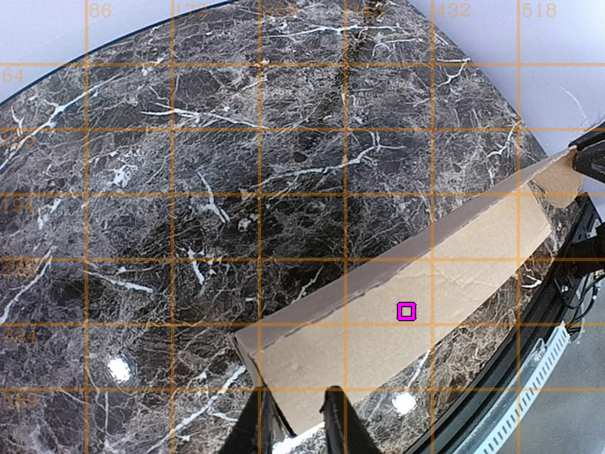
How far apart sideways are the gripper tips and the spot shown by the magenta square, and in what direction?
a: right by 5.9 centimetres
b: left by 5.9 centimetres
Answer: a: right by 5.9 centimetres
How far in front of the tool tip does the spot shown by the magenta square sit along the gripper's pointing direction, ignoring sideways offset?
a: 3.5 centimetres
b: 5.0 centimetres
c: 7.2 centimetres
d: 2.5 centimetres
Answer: c: 7.2 centimetres
